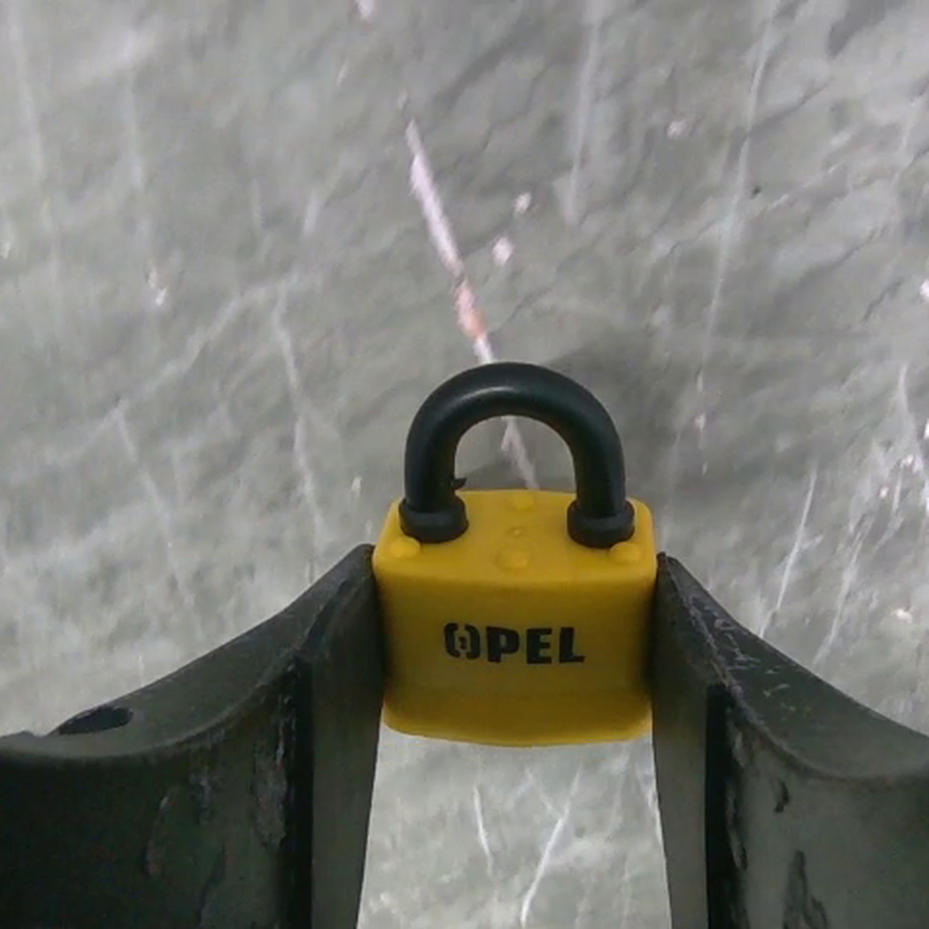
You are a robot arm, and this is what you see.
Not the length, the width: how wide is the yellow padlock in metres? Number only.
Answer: 0.043
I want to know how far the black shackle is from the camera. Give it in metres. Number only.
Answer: 0.119
